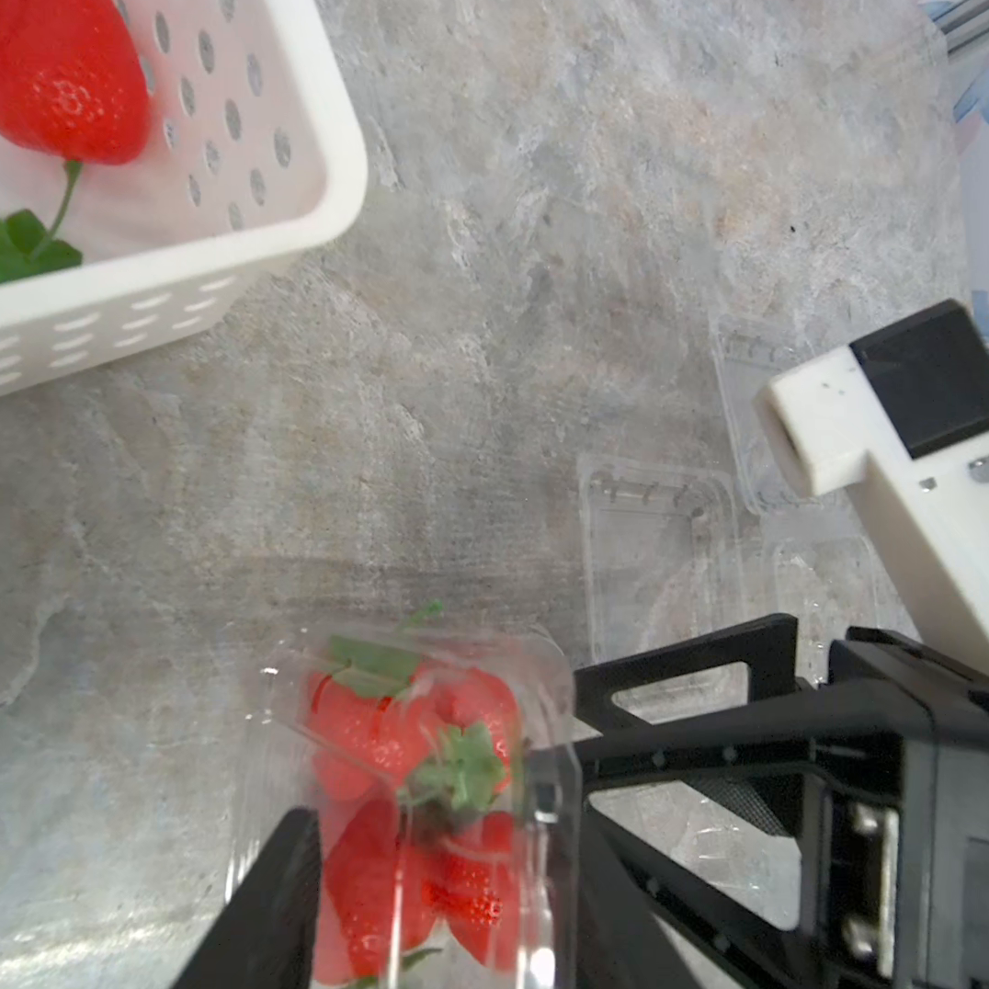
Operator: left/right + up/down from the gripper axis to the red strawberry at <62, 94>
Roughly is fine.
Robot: Shift 9cm left and 10cm up.
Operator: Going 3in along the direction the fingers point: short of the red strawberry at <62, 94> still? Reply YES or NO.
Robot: YES
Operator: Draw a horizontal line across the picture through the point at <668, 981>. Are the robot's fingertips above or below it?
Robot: The robot's fingertips appear above the point at <668, 981> in the picture.
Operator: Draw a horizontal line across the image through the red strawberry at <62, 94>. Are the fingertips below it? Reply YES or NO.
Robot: YES.
